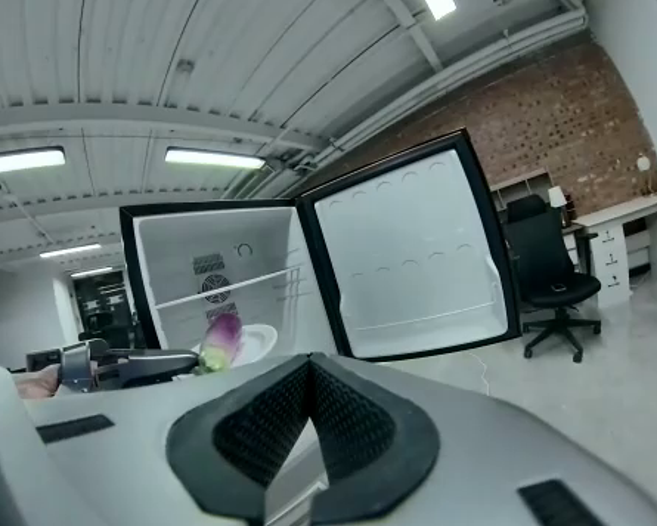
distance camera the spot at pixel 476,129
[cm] Roughly 205.9 cm.
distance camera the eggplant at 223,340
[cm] Roughly 23.3 cm.
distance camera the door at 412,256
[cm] Roughly 46.6 cm.
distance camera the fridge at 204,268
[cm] Roughly 57.0 cm.
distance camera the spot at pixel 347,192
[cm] Roughly 50.6 cm.
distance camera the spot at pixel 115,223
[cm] Roughly 304.3 cm.
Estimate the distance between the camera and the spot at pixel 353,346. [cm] Looks like 51.9 cm.
